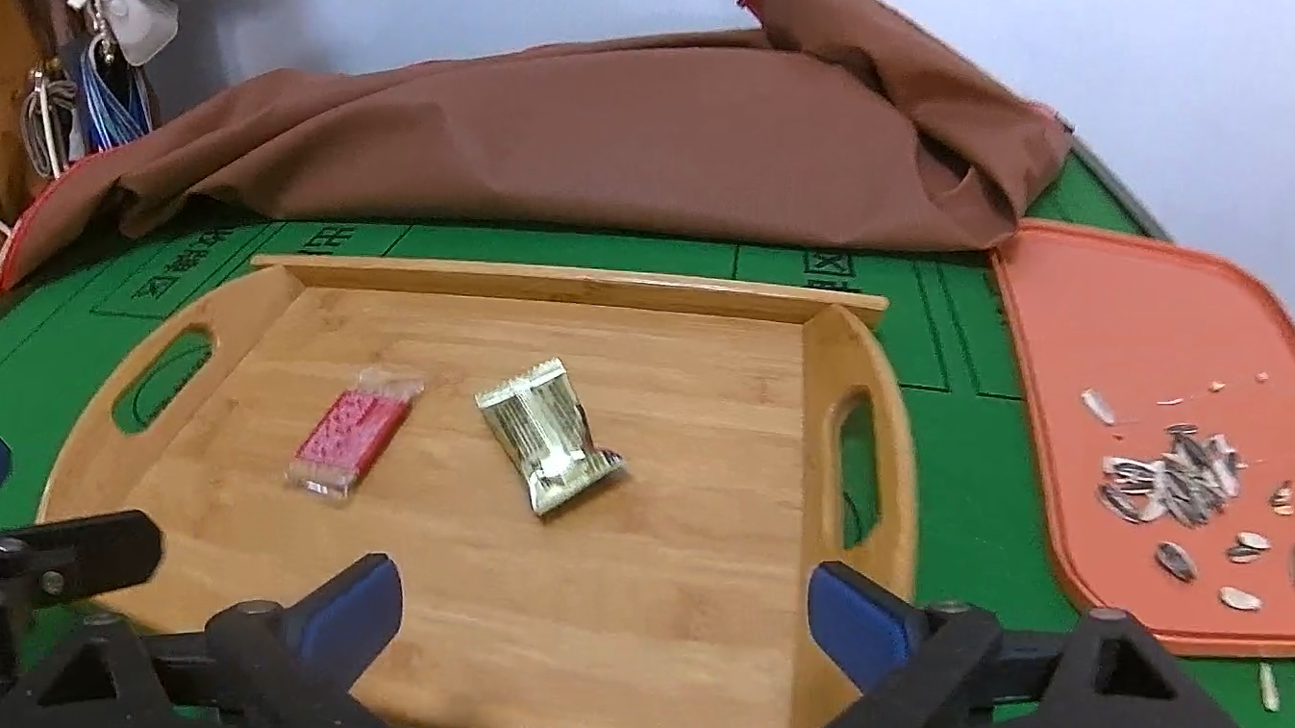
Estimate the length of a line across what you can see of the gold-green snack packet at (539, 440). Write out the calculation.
Real size ≈ 3.5 cm
Opposite edges: (508, 457), (584, 417)
Size in pixels = √((584 − 508)² + (457 − 417)²) = 86 px
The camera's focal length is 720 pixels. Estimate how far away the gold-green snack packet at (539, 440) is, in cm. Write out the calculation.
Depth = focal length × real size / size in pixels = 720 × 3.5 / 86 = 29.3 cm
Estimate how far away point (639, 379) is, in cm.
33.7
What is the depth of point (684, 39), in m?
0.623
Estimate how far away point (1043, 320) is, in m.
0.377
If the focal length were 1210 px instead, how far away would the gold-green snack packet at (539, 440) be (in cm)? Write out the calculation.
Depth = focal length × real size / size in pixels = 1210 × 3.5 / 86 = 49.2 cm
